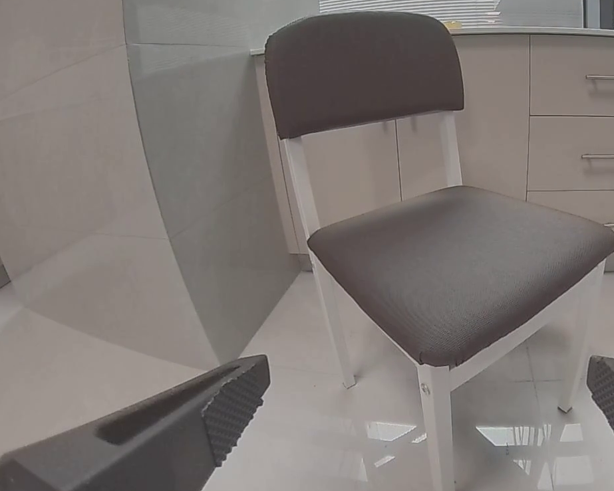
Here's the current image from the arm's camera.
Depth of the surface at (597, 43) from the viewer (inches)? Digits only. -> 22.0
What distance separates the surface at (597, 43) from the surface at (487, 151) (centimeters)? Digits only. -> 43.0
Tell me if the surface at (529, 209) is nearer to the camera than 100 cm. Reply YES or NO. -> YES.
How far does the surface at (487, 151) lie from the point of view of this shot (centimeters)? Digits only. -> 82.8
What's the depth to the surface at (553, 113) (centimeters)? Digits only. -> 70.0
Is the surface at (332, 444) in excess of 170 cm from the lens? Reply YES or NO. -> NO.
